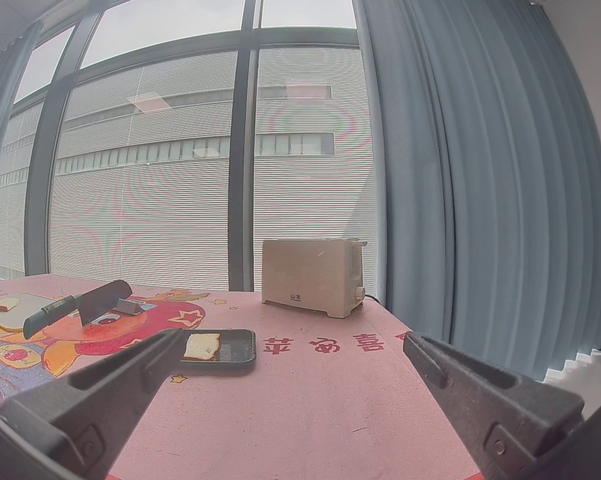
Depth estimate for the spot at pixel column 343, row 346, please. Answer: ~34.2 cm
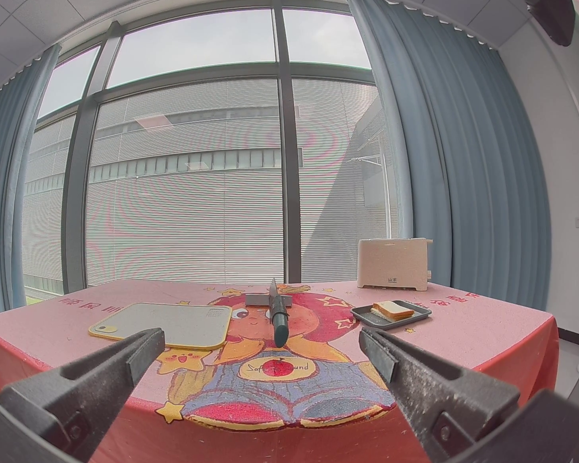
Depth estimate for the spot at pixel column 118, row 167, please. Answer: ~105.5 cm
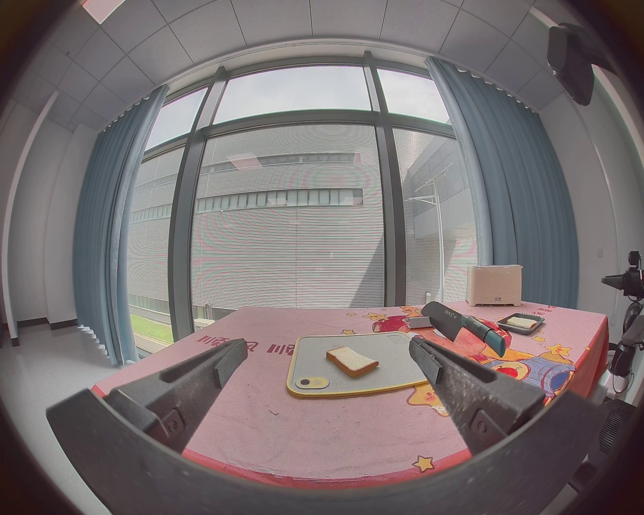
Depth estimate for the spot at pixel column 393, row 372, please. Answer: ~23.3 cm
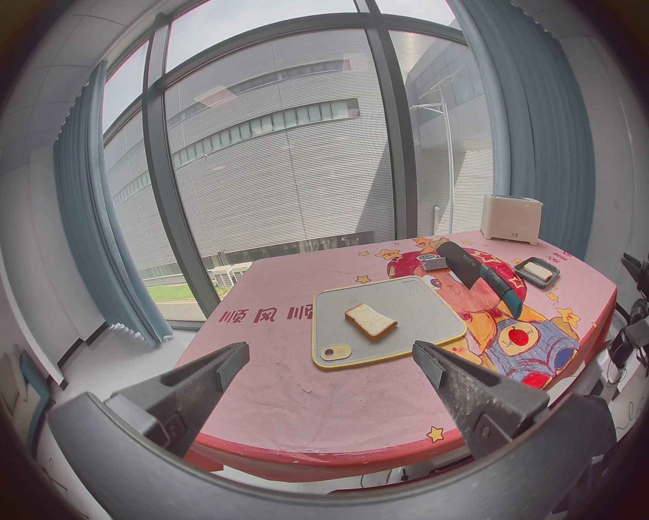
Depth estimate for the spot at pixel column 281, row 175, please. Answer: ~91.9 cm
